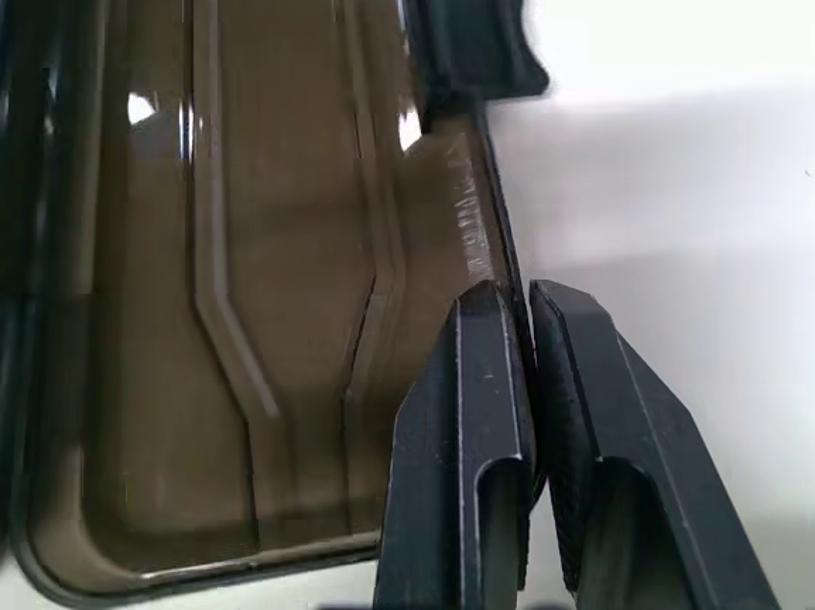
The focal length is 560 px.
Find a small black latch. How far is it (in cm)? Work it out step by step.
Location: (473, 55)
Edges: (407, 31), (521, 11)
Span in pixels = sqrt((521 - 407)**2 + (31 - 11)**2) = 116 px
Actual span ~ 2.5 cm
Depth = focal length * actual span / span in pixels = 560 * 2.5 / 116 = 12.1 cm
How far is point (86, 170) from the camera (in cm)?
11.2
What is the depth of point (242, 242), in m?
0.11
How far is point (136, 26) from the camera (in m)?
0.12
